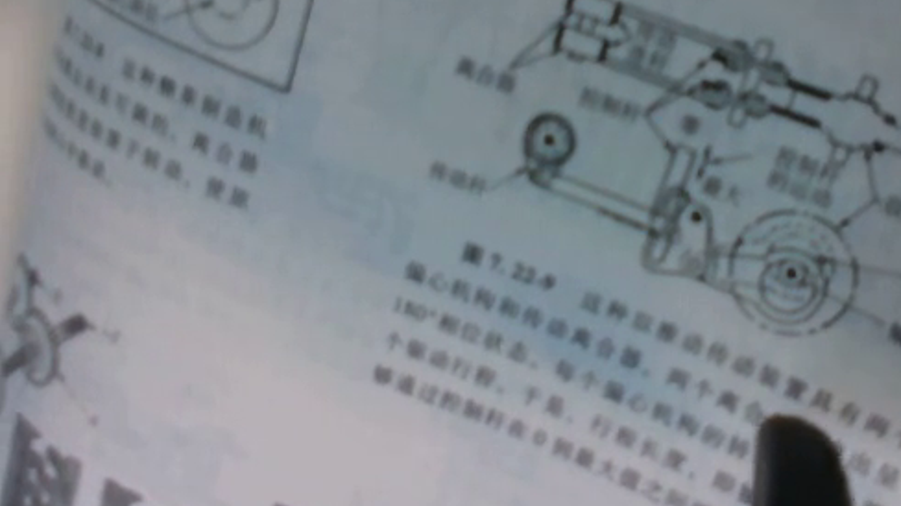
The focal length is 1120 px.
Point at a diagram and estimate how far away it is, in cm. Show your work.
Position in the image: (763, 156)
Opposite edges: (643, 264), (748, 45)
Size in pixels = sqrt((748 - 643)^2 + (264 - 45)^2) = 243 px
Actual size: about 3.0 cm
Distance from the camera = focal length * actual size / size in pixels = 1120 * 3.0 / 243 = 13.8 cm
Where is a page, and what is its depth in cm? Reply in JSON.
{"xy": [545, 109], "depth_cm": 14.1}
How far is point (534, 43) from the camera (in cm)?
14.0
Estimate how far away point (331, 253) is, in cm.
15.1
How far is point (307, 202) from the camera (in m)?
0.151
